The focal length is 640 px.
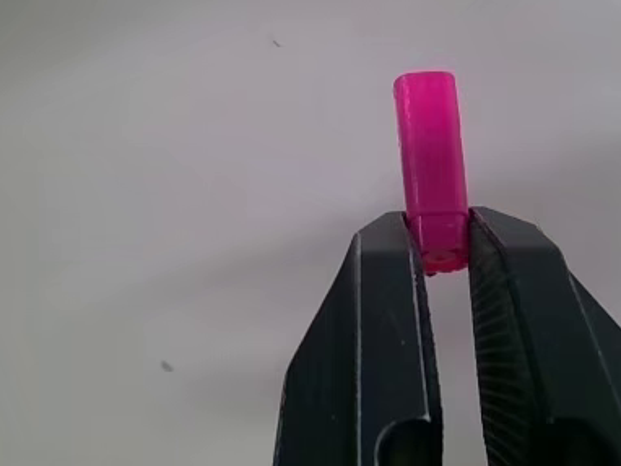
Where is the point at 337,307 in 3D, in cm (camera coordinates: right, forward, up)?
(0.3, 7.2, -0.8)

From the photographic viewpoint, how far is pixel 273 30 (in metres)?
0.235

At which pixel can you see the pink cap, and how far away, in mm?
[431, 166], 97 mm

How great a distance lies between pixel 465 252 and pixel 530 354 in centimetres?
3.3

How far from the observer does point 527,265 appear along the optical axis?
0.073 metres

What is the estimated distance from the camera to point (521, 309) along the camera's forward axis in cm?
6.8

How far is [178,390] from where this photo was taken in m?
0.186

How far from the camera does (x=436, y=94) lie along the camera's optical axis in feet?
0.326

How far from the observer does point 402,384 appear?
0.062 meters

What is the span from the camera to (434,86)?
0.327ft

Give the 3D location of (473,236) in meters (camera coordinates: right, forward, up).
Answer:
(0.024, 0.092, 0.000)

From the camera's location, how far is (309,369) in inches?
2.62
